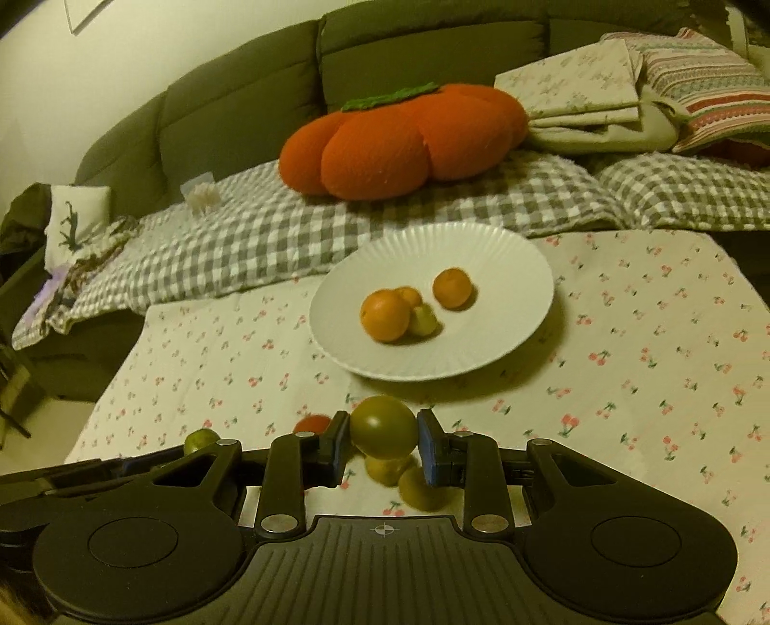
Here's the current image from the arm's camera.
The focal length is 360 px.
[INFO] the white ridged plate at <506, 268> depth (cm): 31.2
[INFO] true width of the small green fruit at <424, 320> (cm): 2.5
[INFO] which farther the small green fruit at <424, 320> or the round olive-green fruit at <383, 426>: small green fruit
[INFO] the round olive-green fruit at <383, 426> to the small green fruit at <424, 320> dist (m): 0.172
